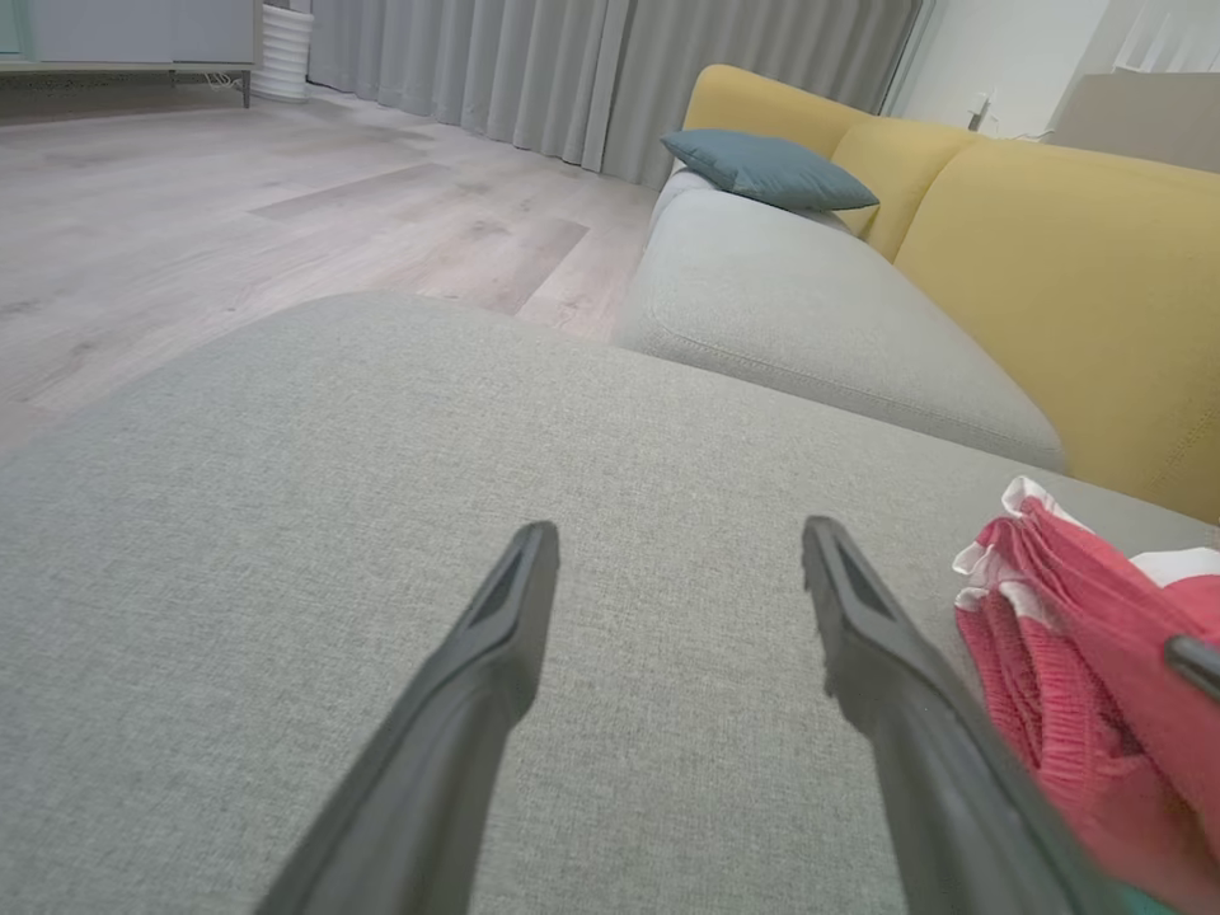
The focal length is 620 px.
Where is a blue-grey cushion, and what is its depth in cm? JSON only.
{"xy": [772, 169], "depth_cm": 163.1}
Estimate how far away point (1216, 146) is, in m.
1.087
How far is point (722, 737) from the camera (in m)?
0.219
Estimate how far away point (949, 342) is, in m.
0.888
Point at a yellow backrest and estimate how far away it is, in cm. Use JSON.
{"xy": [1196, 317], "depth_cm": 66.9}
